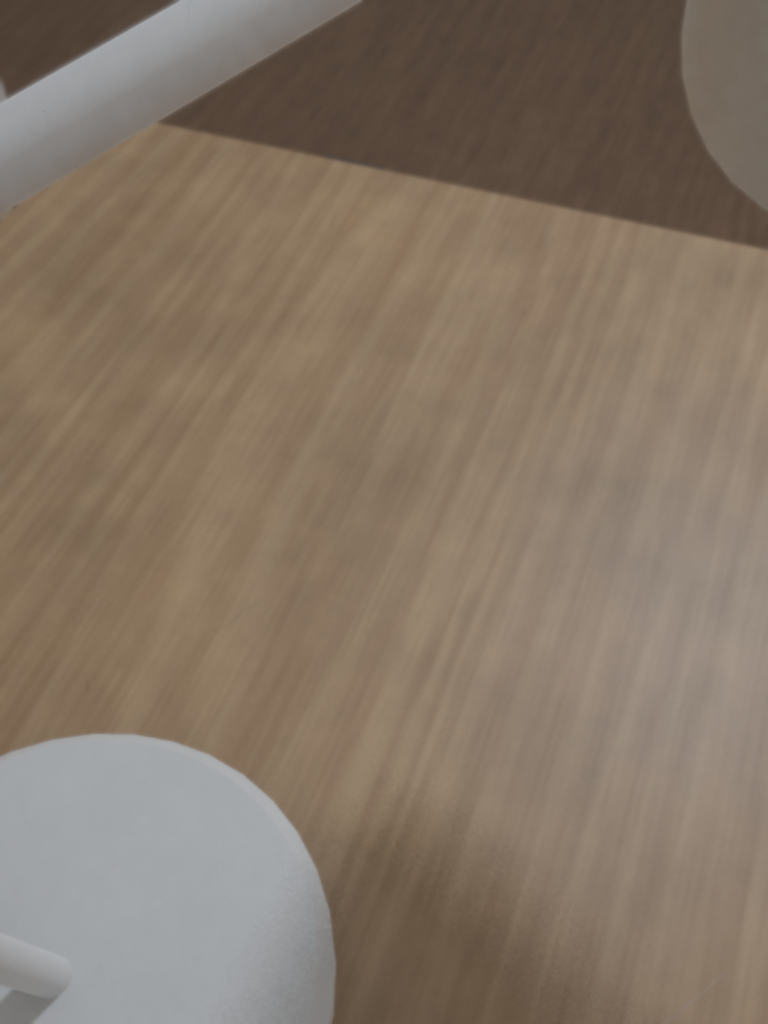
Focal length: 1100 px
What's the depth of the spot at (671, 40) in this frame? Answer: Close to 2.22 m.
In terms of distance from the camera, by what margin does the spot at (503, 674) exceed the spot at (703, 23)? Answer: It's 0.15 m deeper.
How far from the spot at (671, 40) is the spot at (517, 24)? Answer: Roughly 0.31 m.
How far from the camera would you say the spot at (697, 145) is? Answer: I'd estimate 1.98 m.
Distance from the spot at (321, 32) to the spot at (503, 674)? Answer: I get 2.13 m.
